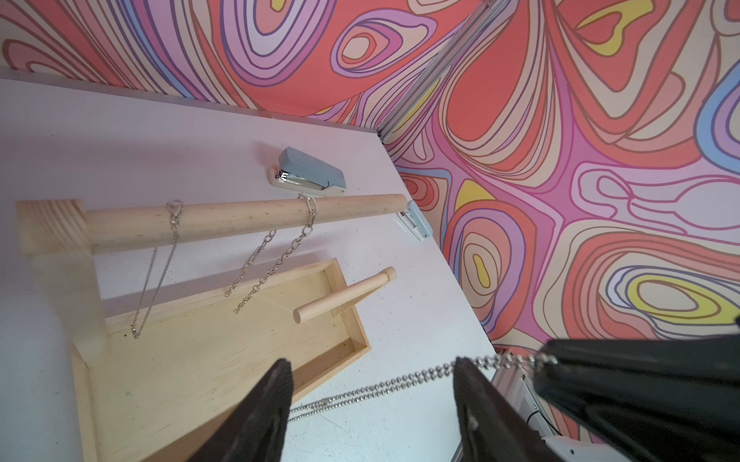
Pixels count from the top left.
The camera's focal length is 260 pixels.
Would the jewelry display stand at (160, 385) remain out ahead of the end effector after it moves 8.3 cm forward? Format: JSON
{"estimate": true}
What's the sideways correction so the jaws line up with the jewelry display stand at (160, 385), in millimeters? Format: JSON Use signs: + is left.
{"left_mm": 217}
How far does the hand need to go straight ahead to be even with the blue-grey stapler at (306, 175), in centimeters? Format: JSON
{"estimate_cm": 40.8}
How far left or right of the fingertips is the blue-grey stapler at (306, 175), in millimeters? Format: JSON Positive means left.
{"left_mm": 119}
